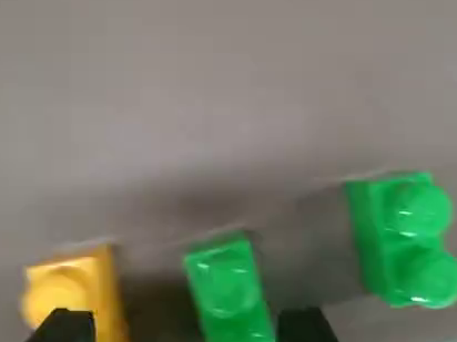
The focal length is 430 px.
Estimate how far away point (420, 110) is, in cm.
24.2
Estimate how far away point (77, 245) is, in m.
0.23
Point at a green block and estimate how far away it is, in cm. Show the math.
Position in the image: (402, 213)
Endpoints: (394, 173), (417, 303)
Span in pixels = √((417 − 394)² + (303 − 173)²) = 132 px
Real span ≈ 6.2 cm
Depth = focal length × real span ÷ span in pixels = 430 × 6.2 ÷ 132 = 20.2 cm
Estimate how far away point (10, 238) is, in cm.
23.0
